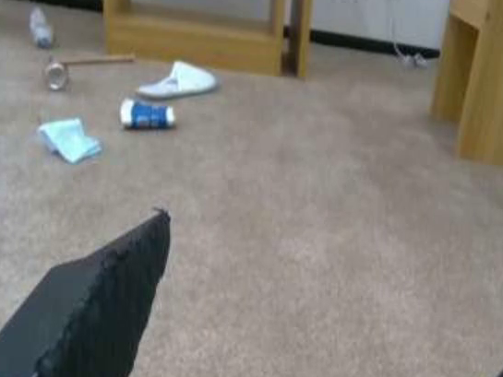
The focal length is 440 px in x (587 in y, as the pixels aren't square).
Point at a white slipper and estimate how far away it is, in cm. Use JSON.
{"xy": [188, 80], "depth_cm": 125.8}
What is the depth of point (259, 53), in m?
1.51
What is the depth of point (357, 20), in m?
2.15
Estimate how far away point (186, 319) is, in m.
0.57
